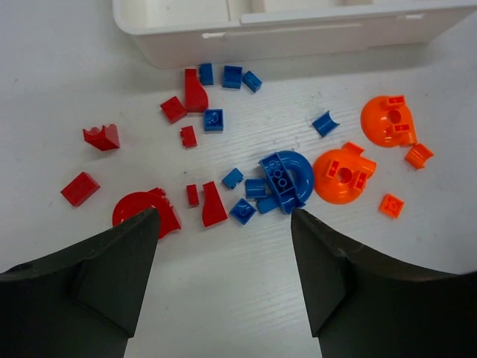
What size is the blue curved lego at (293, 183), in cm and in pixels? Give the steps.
True size ≈ 4.7 cm
Edge pixels: (278, 152), (304, 204)
Size in pixels = sqrt((304 - 278)^2 + (204 - 152)^2) = 58 px
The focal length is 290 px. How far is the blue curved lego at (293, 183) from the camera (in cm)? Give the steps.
Distance = focal length * true size / size in pixels = 290 * 4.7 / 58 = 23.5 cm
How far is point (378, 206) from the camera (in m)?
0.249
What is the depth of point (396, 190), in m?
0.252
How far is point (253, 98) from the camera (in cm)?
25.3
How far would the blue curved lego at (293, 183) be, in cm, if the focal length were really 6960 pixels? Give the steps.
Distance = focal length * true size / size in pixels = 6960 * 4.7 / 58 = 564.0 cm
